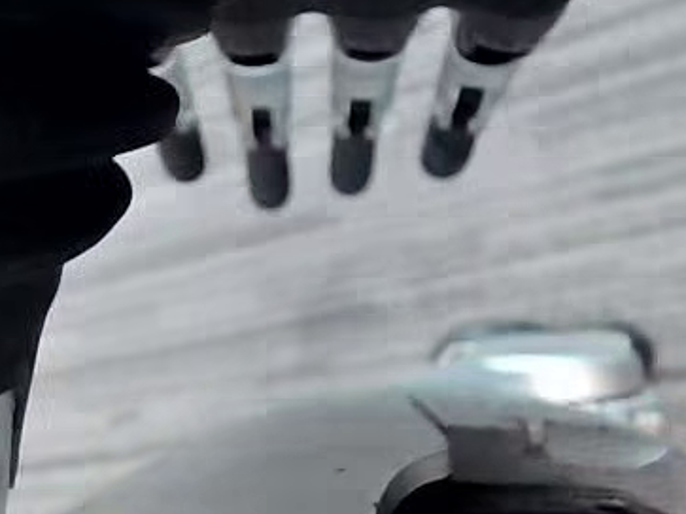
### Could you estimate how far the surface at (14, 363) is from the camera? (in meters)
0.10 m

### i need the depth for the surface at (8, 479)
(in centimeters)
13 cm

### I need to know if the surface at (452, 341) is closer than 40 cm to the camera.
no

